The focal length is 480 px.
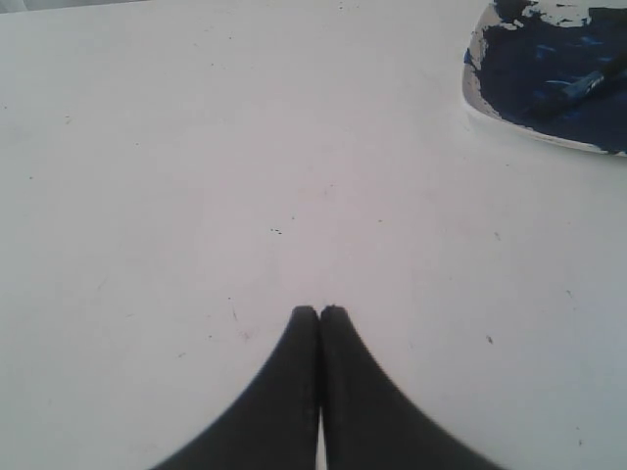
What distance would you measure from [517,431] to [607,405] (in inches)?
1.84

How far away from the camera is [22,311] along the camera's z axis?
0.990 feet

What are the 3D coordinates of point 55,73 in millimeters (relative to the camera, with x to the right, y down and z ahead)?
(-278, -152, 528)

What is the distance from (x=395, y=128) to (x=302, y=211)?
12.3 cm

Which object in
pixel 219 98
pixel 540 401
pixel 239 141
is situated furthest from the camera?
pixel 219 98

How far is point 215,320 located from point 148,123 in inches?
9.25

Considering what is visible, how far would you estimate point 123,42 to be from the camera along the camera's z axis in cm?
57.0

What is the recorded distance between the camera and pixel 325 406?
0.092 meters

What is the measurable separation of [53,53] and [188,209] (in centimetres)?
34.4

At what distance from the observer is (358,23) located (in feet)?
1.829

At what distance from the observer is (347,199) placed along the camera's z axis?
352 millimetres

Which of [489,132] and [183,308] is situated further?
[489,132]

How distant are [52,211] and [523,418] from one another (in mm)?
340

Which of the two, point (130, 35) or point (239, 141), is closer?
point (239, 141)

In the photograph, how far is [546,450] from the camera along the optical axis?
222 mm

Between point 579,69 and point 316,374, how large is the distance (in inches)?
17.91

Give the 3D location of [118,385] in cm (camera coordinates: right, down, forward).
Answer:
(-10.5, 9.2, 26.2)

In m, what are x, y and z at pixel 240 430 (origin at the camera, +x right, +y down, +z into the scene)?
(-0.010, 0.030, 0.068)

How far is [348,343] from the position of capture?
9.6 cm

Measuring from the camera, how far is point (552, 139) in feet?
1.200

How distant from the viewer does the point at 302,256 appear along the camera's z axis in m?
0.316

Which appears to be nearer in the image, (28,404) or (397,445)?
(397,445)

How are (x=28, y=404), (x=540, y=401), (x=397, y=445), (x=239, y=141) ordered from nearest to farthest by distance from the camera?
1. (x=397, y=445)
2. (x=540, y=401)
3. (x=28, y=404)
4. (x=239, y=141)
